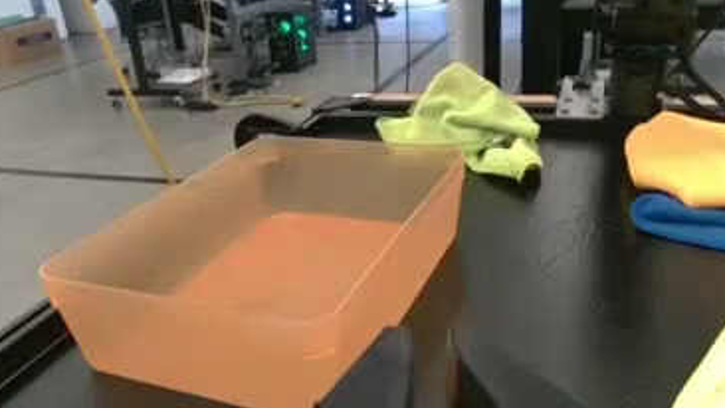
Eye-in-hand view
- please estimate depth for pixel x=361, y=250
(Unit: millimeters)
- About 489 millimeters.
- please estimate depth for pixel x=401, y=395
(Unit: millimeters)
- About 78 millimeters.
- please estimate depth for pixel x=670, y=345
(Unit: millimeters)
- About 354 millimeters.
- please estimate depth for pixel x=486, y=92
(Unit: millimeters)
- About 666 millimeters.
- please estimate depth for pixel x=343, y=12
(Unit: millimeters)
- About 5899 millimeters.
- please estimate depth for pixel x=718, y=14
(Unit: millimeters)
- About 506 millimeters.
